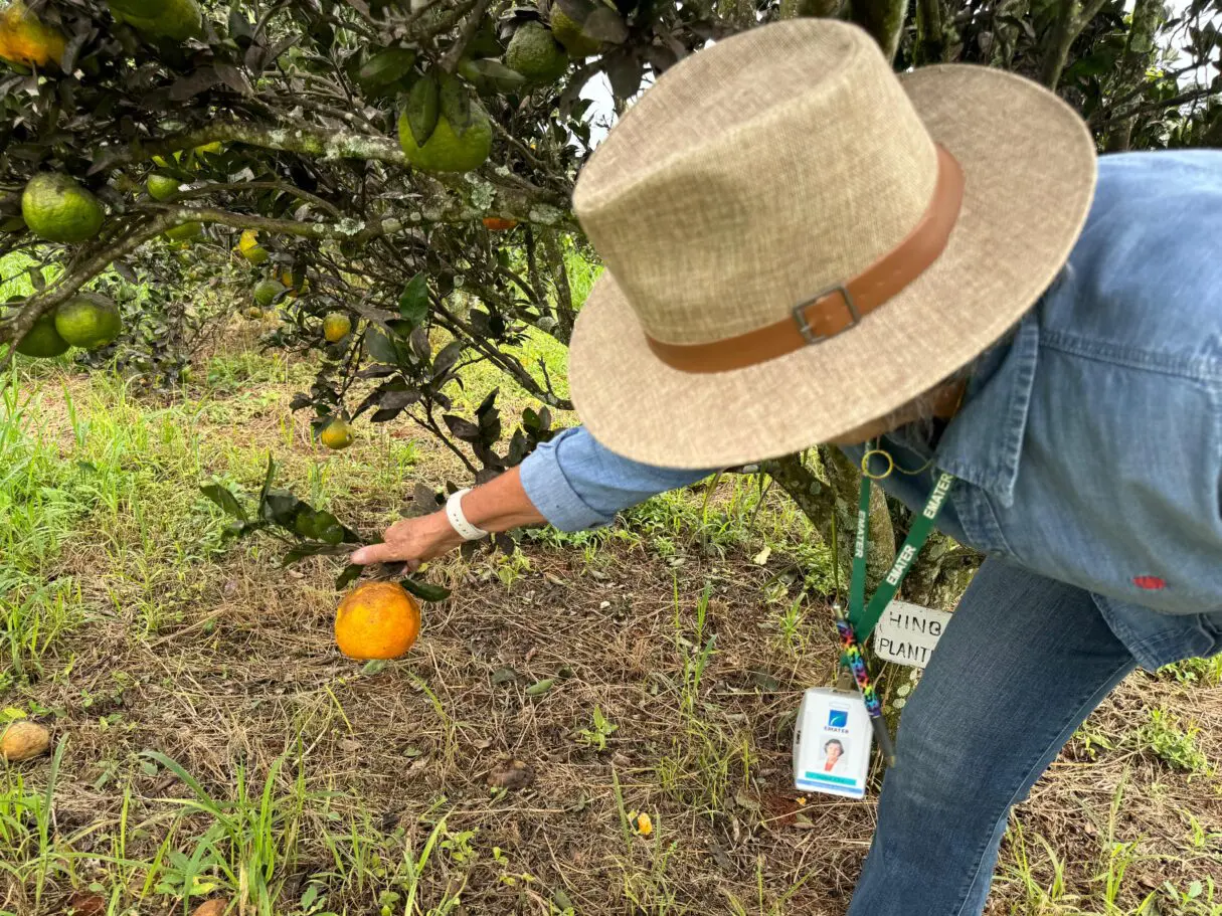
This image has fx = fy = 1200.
Is the id badge's width under 4 centimeters? Reply YES or NO. NO
Would the straw hat make it through a 80 centimeters-wide passage? Reply YES or NO. YES
The id badge — depth in cm? Answer in a sentence. It's 106.2 centimeters away.
How far apart are the id badge at (833, 743) and the green lanyard at (901, 564) in real space, point to point in cm? Answer in a sentence. I get 23.8 centimeters.
Along the viewing direction, how far away is the straw hat in cm? Tell me briefly. Somewhere near 68.7 centimeters.
